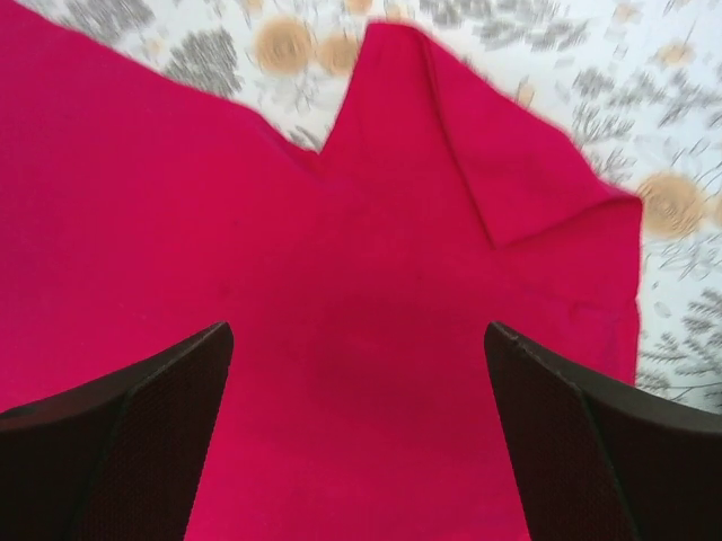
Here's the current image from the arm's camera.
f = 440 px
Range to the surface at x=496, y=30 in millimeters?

277

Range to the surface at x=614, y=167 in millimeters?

264

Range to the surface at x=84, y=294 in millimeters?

308

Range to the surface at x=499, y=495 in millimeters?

265

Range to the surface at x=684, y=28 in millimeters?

262

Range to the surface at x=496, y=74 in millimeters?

276

